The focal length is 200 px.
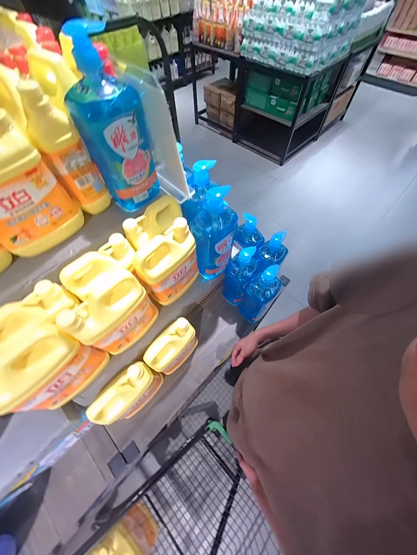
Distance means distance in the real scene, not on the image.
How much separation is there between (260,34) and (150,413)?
2.848m

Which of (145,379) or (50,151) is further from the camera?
(145,379)

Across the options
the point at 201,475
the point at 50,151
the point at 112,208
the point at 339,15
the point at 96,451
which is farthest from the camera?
the point at 339,15

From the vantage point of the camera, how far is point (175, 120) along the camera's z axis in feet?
2.922

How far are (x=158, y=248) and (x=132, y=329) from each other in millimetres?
193

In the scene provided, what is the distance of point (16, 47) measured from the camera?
1.117 feet

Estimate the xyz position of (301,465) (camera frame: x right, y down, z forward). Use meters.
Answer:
(0.122, 0.248, 0.266)

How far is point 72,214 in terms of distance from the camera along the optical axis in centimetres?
40.4

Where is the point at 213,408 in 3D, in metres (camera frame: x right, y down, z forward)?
(0.033, 0.839, 1.292)

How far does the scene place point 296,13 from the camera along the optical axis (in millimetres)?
1609

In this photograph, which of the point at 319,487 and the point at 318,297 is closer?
the point at 319,487

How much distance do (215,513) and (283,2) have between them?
130.67 inches

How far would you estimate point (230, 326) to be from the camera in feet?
2.423

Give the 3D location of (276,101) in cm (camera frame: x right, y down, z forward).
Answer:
(68.7, -178.3, 203.1)

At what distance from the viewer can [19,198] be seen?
12.62 inches

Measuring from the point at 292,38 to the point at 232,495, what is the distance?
2.997m

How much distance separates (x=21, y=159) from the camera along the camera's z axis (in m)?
0.298

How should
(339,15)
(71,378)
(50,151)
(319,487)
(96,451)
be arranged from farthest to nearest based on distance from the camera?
(339,15), (96,451), (71,378), (50,151), (319,487)

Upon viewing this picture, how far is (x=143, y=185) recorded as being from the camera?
435 millimetres

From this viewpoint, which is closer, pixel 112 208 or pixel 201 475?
pixel 112 208

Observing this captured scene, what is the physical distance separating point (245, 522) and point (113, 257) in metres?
1.064

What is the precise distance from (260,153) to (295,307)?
6.258 ft

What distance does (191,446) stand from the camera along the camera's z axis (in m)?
0.863
